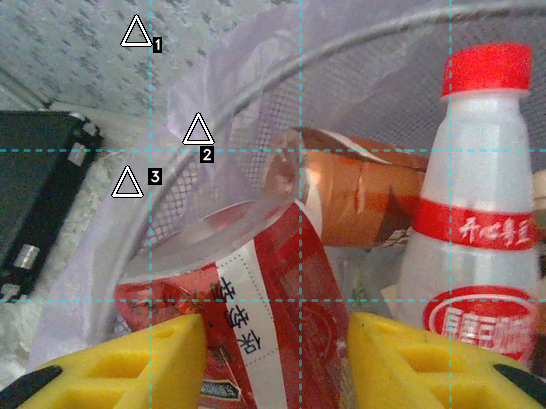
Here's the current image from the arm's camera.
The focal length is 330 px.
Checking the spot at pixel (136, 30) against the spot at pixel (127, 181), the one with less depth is the spot at pixel (127, 181).
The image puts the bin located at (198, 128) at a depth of 14.8cm.
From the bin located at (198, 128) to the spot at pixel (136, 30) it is 31.7cm.
